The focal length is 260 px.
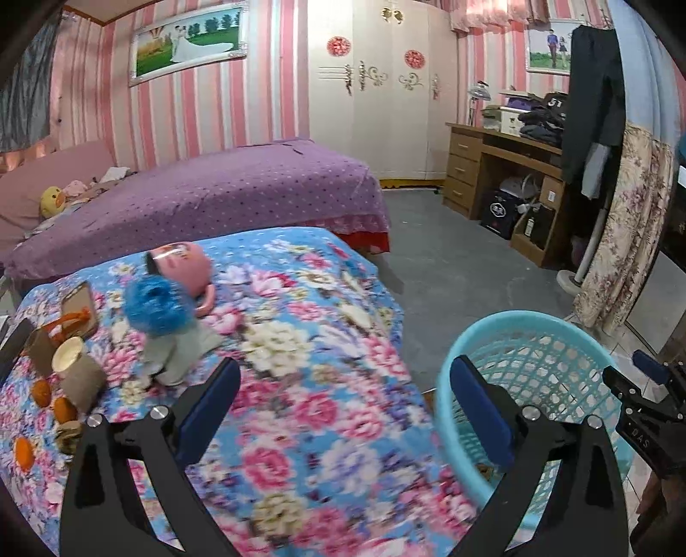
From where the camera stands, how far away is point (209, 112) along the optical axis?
6.755ft

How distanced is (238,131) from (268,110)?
0.382 meters

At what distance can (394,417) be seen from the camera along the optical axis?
177 mm

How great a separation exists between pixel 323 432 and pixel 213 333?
148 mm

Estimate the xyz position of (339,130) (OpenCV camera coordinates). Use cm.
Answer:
(-4.0, -133.3, 207.2)

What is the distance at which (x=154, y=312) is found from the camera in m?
0.183

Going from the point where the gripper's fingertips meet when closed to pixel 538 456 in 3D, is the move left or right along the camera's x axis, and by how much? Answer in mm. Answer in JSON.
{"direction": "right", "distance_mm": 51}

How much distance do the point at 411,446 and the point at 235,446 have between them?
128 millimetres

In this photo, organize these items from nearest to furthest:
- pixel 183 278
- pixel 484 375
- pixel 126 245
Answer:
1. pixel 183 278
2. pixel 484 375
3. pixel 126 245

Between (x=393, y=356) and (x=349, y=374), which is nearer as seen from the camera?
(x=349, y=374)

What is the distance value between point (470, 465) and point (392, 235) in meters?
1.549

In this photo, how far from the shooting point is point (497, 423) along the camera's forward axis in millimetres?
64

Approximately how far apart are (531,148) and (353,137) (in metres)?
1.521

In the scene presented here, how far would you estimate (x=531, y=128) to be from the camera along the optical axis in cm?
109.3

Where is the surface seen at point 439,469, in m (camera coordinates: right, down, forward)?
(0.067, 0.131, 0.141)

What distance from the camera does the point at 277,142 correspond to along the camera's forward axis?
2236mm

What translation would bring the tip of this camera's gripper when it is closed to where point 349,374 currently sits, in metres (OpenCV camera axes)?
(0.005, 0.042, 0.077)

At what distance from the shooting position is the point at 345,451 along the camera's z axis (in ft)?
0.508

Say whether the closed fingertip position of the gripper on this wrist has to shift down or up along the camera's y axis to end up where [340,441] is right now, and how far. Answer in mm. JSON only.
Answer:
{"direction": "down", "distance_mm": 78}

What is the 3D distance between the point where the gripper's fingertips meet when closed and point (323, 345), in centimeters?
10.4

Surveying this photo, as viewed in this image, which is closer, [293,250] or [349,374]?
[349,374]

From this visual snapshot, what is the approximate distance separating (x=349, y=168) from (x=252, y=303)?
0.858 metres

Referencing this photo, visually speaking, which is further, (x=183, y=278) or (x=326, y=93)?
(x=326, y=93)

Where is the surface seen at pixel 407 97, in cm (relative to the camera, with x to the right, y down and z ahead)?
(60.9, -176.6, 202.9)

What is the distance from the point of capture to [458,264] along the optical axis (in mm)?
1339

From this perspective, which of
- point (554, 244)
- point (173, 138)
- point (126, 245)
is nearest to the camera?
point (126, 245)

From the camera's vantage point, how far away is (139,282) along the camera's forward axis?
0.633ft
